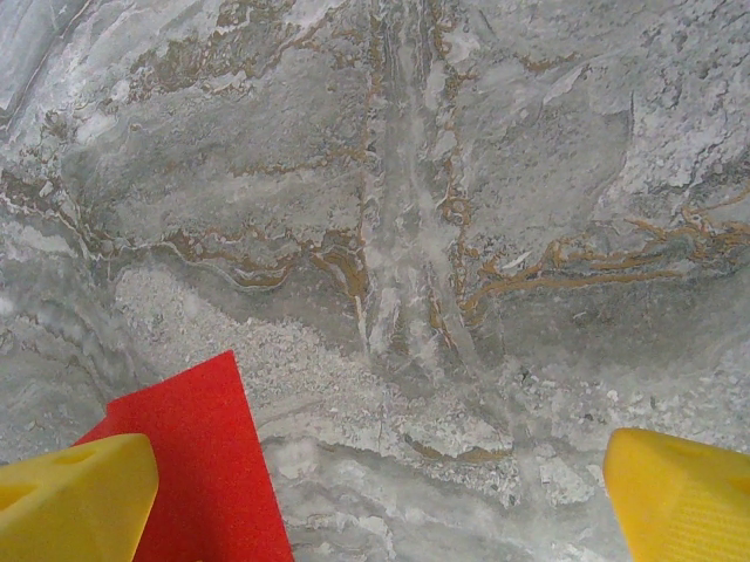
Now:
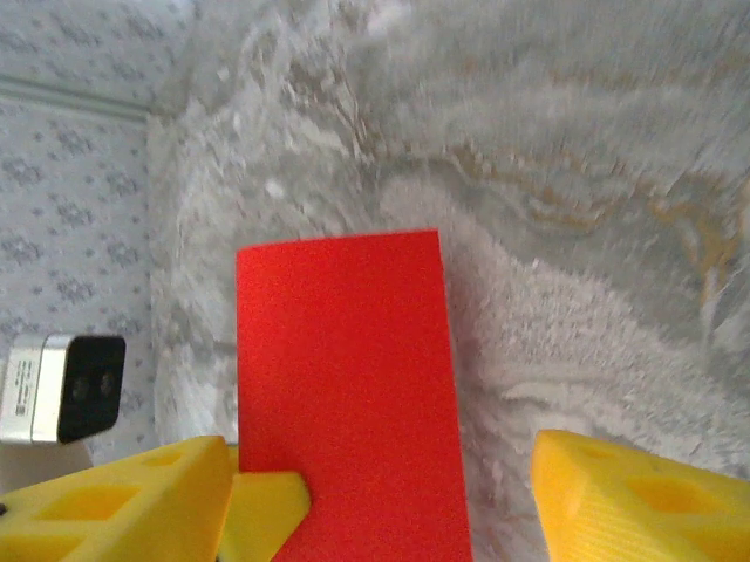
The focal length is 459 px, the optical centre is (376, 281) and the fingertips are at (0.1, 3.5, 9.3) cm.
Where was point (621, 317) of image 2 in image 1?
[314, 347]
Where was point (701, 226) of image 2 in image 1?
[344, 265]
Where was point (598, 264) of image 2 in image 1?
[290, 309]
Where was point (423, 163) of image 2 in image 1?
[147, 253]
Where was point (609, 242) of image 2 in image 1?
[294, 290]
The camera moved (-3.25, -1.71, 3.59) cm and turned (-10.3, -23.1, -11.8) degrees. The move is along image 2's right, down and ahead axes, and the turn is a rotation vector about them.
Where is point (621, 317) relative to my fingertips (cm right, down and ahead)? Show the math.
Same point in image 1: (314, 347)
Lens distortion: small
Without the rotation = (314, 347) rotated by (10.3, 23.1, 11.8) degrees = (497, 269)
Parallax in x = 497 - 621 = -124 px
Pixels from centre = 497 - 376 = 121 px
Depth = (focal length * move right - pixels from centre * move ahead) / parallax = (459 * (-3.25) - 121 * 3.59) / (-124) = (-1491.75 - 434.39) / (-124) = -1926.14 / (-124) = 15.5 cm
Right of the camera = (x - centre x) * depth / focal length = (621 - 376) * 15.5 / 459 = 8.3 cm
Down from the camera = (y - centre y) * depth / focal length = (317 - 281) * 15.5 / 459 = 1.2 cm
From the fingertips = (right, down, depth) - fingertips = (8.3, 1.2, 15.5) - (0.1, 3.5, 9.3) = (8.2, -2.3, 6.2) cm
Between the fingers? no
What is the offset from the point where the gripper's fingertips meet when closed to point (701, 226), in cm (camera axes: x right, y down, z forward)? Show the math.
Same point in image 1: (344, 265)
Lens distortion: small
Without the rotation = (344, 265) rotated by (10.3, 23.1, 11.8) degrees = (549, 191)
Parallax in x = 549 - 701 = -152 px
Pixels from centre = 549 - 376 = 173 px
Depth = (focal length * move right - pixels from centre * move ahead) / parallax = (459 * (-3.25) - 173 * 3.59) / (-152) = (-1491.75 - 621.07) / (-152) = -2112.82 / (-152) = 13.9 cm
Right of the camera ≈ 10.0 cm
Down from the camera ≈ -1.7 cm
From the fingertips = (right, down, depth) - fingertips = (10.0, -1.7, 13.9) - (0.1, 3.5, 9.3) = (9.9, -5.2, 4.6) cm
Between the fingers? no
